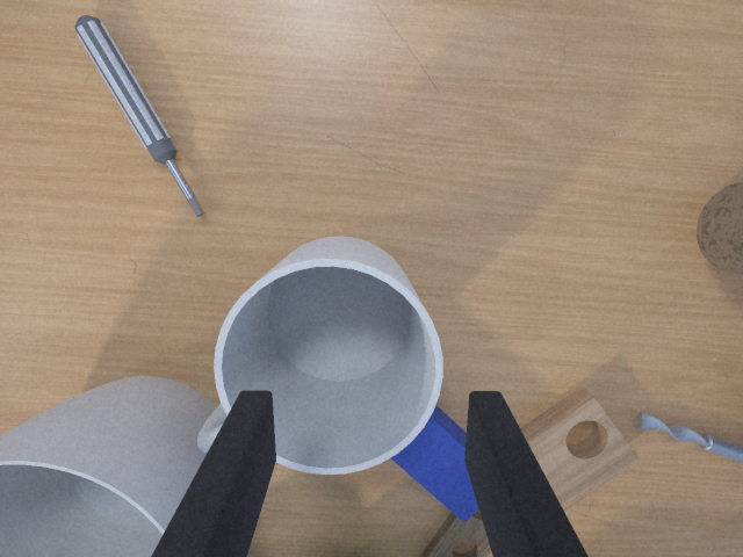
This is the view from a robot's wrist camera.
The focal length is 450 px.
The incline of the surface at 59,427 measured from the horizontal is 88 deg.
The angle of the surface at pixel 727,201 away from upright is 1 deg.
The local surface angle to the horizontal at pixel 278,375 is 90 deg.
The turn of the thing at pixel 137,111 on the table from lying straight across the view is 62 deg.
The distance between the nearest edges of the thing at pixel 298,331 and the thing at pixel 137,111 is 4.8 centimeters.
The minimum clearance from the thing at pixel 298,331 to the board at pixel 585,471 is 8.6 centimeters.
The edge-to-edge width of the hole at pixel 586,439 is 2.5 centimeters.
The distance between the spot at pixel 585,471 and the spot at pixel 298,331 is 19.0 centimeters.
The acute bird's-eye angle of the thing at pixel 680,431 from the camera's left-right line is 20 deg.
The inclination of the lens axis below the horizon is 79 deg.
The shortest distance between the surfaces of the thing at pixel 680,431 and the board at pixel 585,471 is 1.2 centimeters.
